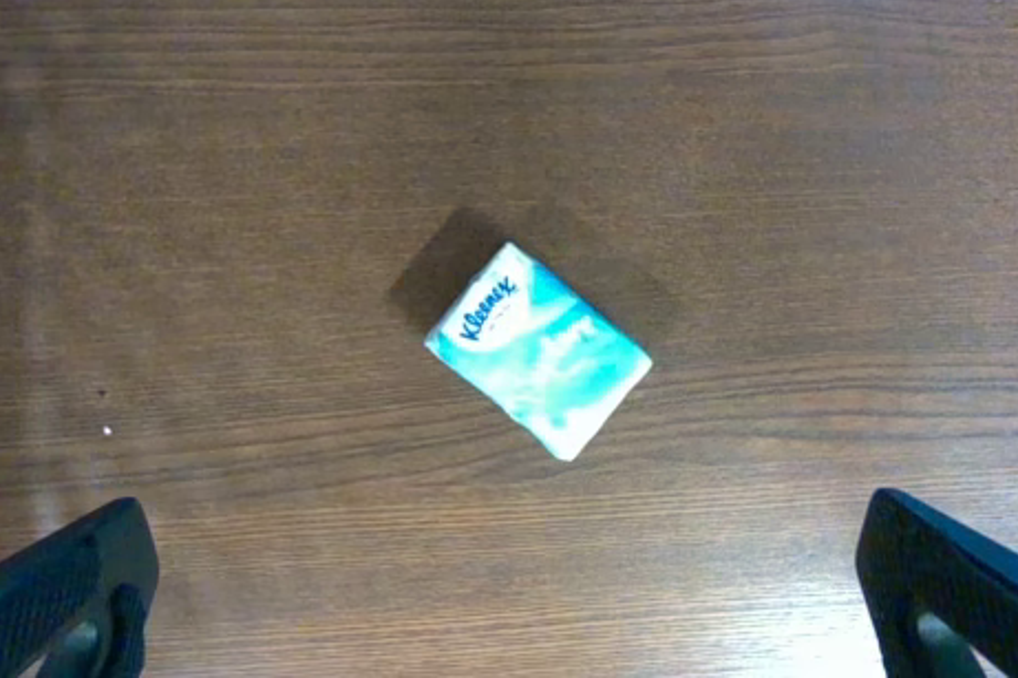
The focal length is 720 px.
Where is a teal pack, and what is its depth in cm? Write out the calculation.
Pixel: (539, 352)
Opposite edges: (466, 290), (611, 413)
Span in the image = sqrt((611 - 466)^2 + (413 - 290)^2) = 190 px
Physical span: about 7.2 cm
Distance from the camera = focal length * physical span / span in the image = 720 * 7.2 / 190 = 27.3 cm
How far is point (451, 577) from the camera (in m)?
0.297
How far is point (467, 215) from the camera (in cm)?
30.3
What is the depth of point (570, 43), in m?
0.309
